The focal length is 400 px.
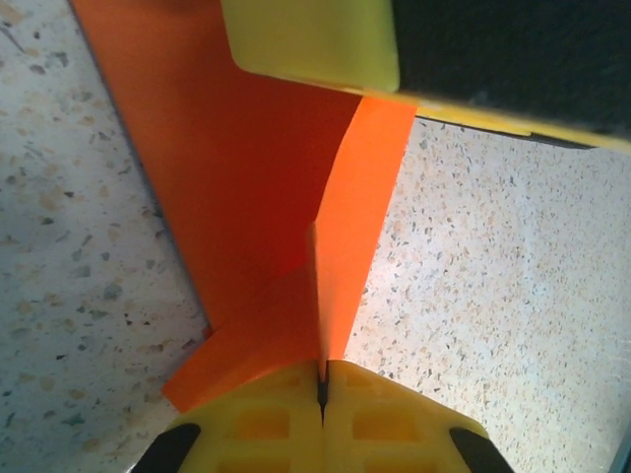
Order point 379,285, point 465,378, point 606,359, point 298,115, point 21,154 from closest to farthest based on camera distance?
1. point 21,154
2. point 298,115
3. point 379,285
4. point 465,378
5. point 606,359

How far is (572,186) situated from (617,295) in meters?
0.14

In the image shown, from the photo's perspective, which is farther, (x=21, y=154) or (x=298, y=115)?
(x=298, y=115)

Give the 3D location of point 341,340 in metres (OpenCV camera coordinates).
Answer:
(0.008, 0.031, 0.120)

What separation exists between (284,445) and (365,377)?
0.03 meters

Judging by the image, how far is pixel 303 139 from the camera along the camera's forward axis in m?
0.10

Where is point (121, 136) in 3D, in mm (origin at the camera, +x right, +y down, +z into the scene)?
(-40, -20, 81)

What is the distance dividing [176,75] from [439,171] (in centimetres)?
10.3

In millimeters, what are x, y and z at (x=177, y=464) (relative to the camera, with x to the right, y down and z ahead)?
(-19, 31, 53)

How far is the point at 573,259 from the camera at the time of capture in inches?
9.91

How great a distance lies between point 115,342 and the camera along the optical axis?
3.24 inches

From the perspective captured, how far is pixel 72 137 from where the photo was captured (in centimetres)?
7.5

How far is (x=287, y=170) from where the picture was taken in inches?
4.01

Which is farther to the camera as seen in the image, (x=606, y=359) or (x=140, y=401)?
(x=606, y=359)

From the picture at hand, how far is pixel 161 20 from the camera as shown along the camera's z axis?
81 mm

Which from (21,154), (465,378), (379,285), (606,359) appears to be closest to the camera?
(21,154)

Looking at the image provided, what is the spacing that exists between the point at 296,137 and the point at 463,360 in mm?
127

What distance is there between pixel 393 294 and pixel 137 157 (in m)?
0.09

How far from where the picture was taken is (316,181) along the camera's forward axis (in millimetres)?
109

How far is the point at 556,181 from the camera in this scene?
8.90 inches

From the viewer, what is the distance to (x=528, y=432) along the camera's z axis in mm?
222

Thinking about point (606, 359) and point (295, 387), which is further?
point (606, 359)

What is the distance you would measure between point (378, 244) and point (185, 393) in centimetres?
7.3
